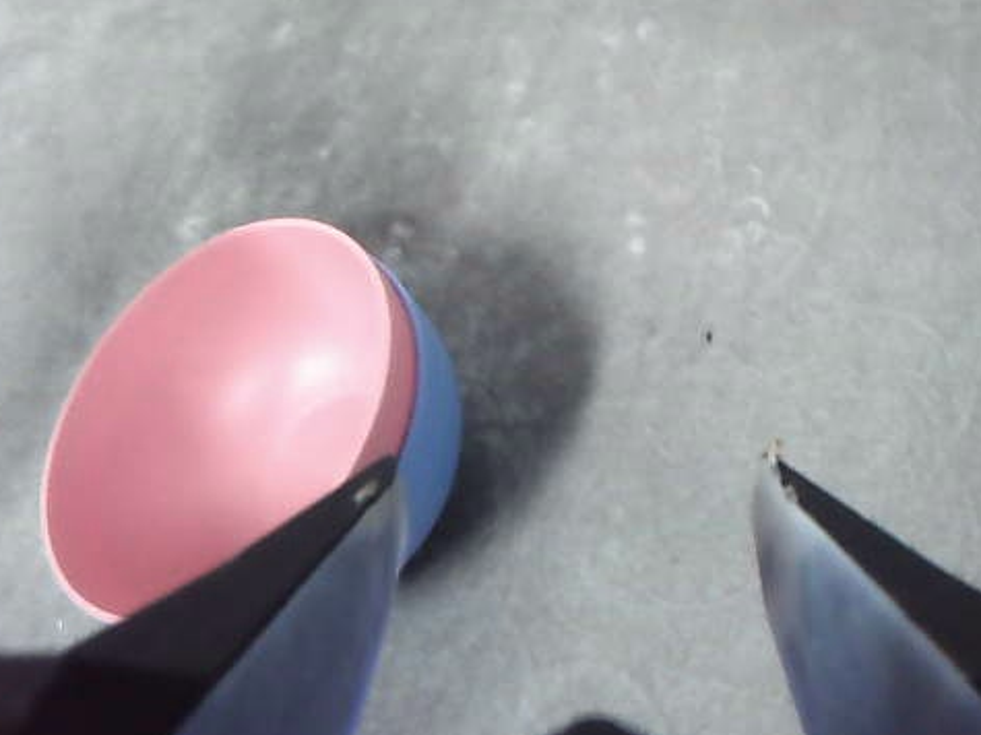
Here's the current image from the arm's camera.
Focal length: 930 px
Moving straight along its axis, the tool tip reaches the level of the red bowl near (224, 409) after 23 centimeters.
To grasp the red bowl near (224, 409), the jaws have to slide left.
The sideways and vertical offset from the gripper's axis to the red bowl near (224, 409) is 15 centimeters left and 11 centimeters down.
